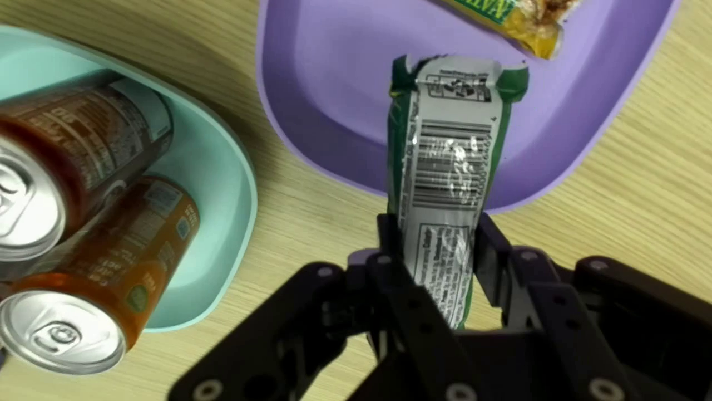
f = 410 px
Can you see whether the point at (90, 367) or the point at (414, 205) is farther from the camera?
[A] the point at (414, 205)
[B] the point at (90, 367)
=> [B]
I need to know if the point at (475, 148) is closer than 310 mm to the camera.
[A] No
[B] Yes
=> [B]
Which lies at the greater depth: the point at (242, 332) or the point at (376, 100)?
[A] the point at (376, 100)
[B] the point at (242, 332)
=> [A]
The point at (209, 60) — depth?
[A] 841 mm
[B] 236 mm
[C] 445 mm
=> [B]
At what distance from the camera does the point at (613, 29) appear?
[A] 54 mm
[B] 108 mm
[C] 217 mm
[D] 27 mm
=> [C]
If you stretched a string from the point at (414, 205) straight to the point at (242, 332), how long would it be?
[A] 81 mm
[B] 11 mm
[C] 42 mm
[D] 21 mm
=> [A]
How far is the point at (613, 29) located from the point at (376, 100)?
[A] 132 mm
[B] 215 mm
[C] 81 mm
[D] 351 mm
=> [A]
